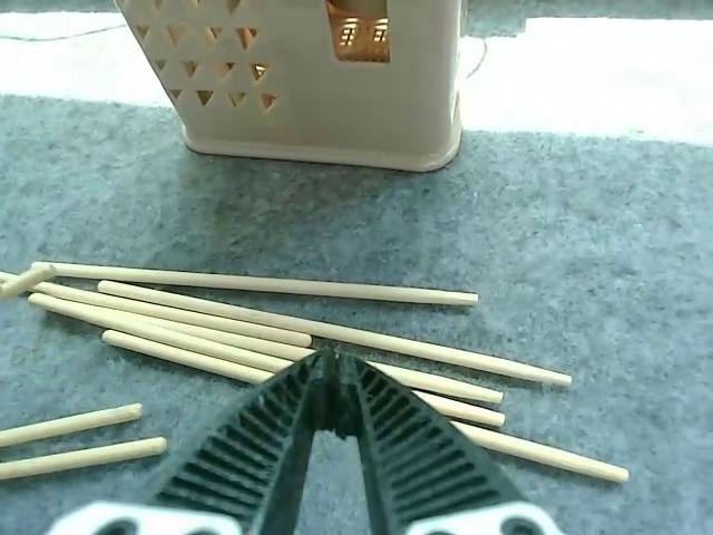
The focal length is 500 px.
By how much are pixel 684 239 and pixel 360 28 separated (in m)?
0.155

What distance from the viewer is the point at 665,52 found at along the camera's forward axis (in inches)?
10.65

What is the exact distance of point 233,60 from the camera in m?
0.209

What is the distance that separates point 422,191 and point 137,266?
0.132 meters

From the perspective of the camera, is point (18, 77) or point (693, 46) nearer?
point (693, 46)

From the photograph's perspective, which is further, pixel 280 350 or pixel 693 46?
pixel 693 46

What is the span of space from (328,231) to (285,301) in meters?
0.038

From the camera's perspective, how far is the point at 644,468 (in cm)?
16.2

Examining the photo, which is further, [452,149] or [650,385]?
[452,149]

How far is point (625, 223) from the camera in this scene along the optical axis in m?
0.213

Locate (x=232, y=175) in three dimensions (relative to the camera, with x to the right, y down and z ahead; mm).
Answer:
(-68, -45, 248)

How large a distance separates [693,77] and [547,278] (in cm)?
15.0

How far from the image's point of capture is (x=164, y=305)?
0.207 meters

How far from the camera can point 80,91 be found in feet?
0.974

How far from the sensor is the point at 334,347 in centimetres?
19.3

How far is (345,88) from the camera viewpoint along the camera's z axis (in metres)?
0.211

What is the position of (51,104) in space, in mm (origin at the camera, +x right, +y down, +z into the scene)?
(-185, -95, 293)

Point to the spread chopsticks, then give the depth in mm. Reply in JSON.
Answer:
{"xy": [277, 329], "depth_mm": 197}
